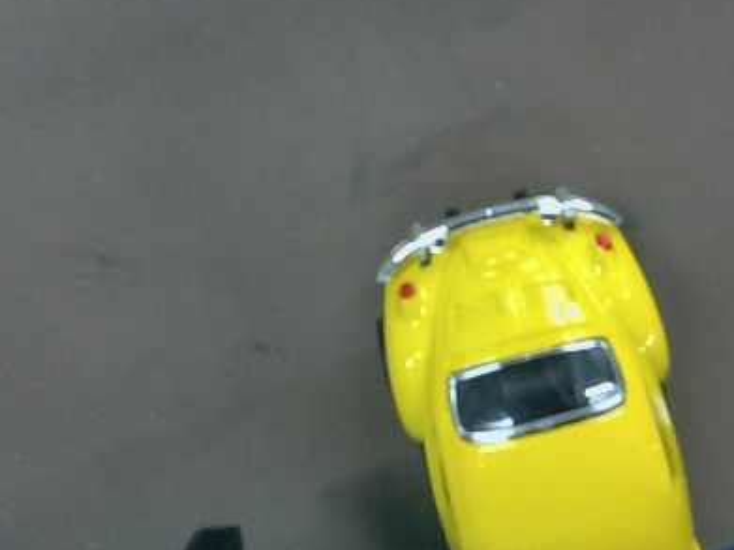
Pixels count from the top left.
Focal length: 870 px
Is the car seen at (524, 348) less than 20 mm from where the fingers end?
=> Nope
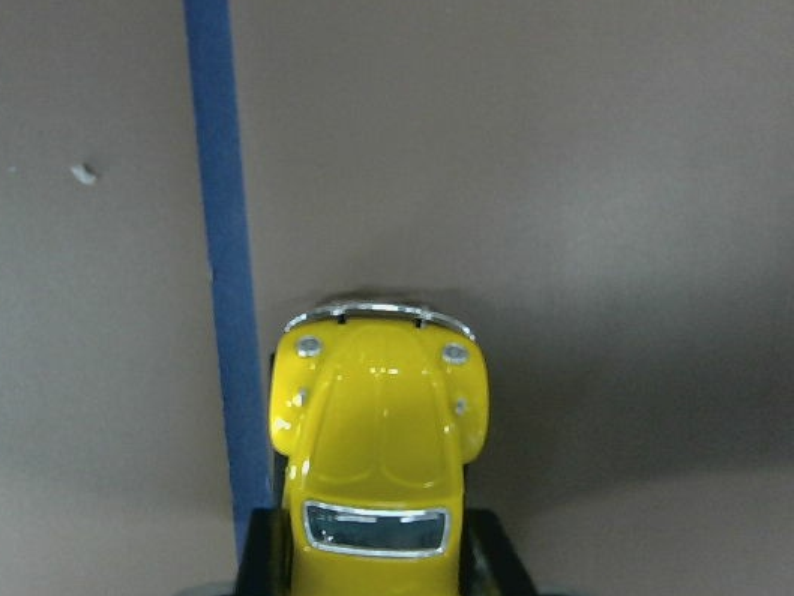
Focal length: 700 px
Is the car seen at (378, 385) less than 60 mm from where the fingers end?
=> Yep
